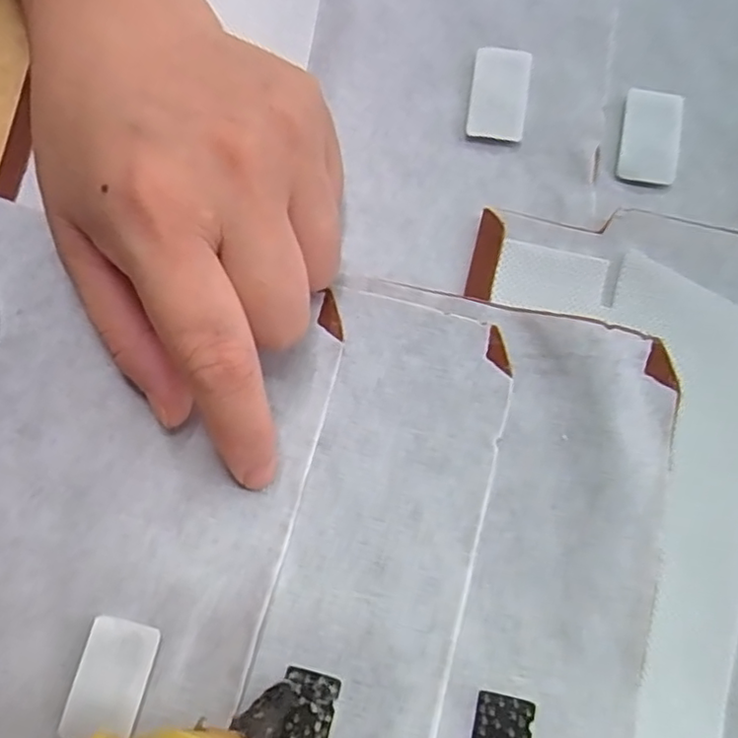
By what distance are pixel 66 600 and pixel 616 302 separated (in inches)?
7.34

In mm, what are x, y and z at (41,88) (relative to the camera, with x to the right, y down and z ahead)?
(-90, -77, 173)

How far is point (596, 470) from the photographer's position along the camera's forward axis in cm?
18.9

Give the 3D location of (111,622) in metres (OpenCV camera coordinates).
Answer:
(-0.072, 0.071, 0.176)

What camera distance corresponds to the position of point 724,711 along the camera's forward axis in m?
0.179

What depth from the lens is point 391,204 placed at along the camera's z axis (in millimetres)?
210

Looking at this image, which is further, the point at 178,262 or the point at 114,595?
the point at 114,595

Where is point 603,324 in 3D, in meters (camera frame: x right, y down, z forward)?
(0.073, -0.014, 0.195)

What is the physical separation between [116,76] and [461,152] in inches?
4.34

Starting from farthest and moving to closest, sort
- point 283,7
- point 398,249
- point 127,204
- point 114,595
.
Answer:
1. point 283,7
2. point 398,249
3. point 114,595
4. point 127,204

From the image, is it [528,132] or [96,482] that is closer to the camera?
[96,482]

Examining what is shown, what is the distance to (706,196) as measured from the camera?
0.691 ft

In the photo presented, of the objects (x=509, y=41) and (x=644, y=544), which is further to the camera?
(x=509, y=41)

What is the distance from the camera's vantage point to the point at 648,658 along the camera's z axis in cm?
18.1

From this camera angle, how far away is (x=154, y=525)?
0.611 ft

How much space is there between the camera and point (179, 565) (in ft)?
0.603

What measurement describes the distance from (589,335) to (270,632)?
13.0cm

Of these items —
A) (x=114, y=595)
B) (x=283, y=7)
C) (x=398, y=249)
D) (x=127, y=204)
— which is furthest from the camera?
(x=283, y=7)

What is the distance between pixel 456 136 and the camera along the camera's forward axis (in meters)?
0.217

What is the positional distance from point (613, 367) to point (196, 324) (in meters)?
0.123

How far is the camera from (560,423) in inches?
7.54

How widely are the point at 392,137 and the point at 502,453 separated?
11.1 centimetres

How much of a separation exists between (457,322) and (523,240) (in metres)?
0.035
